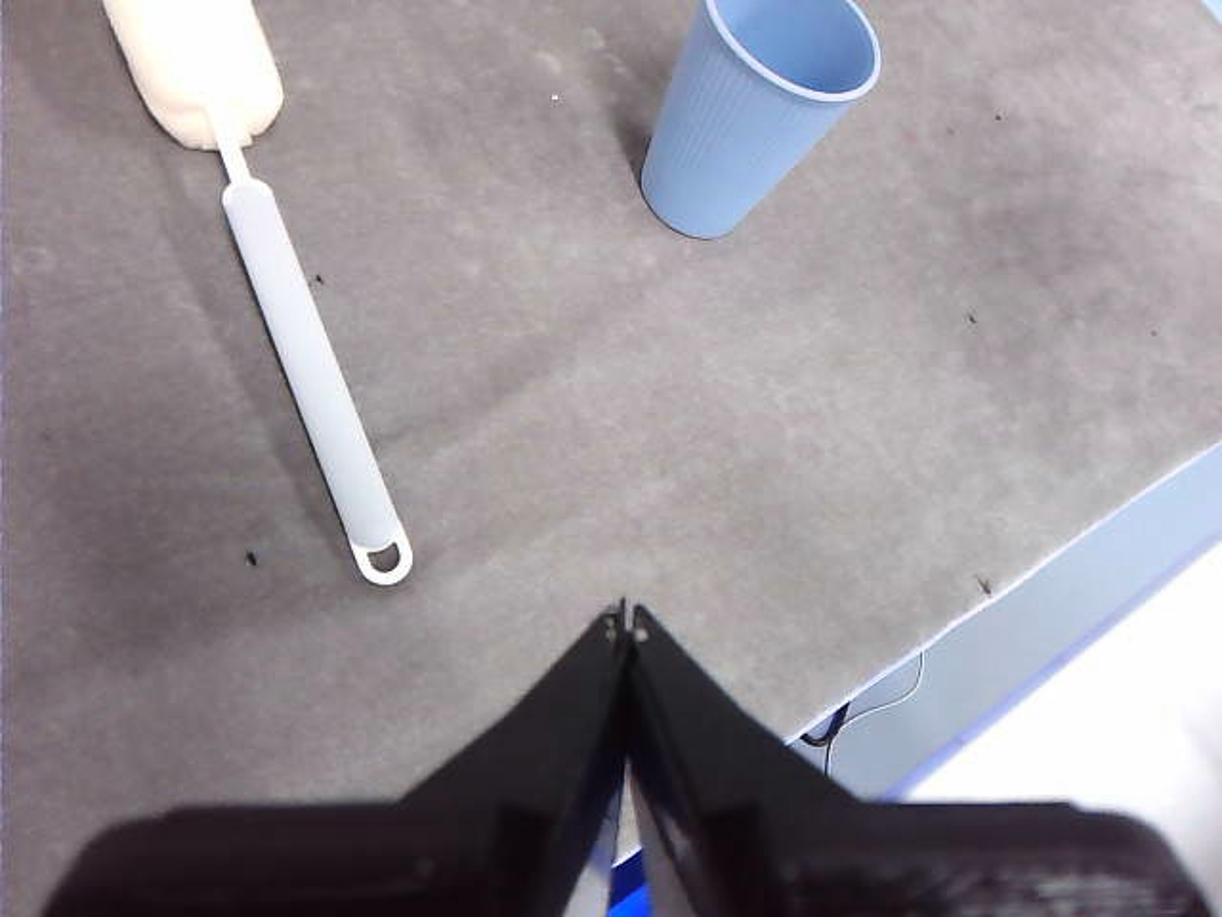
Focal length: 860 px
Q1. Starting from the centre of the picture, which direction leads toward the handle, left or right?
A1. left

Q2. Scanning the image like a line of English text, which would you come to first, the handle or the cup?
A2. the handle

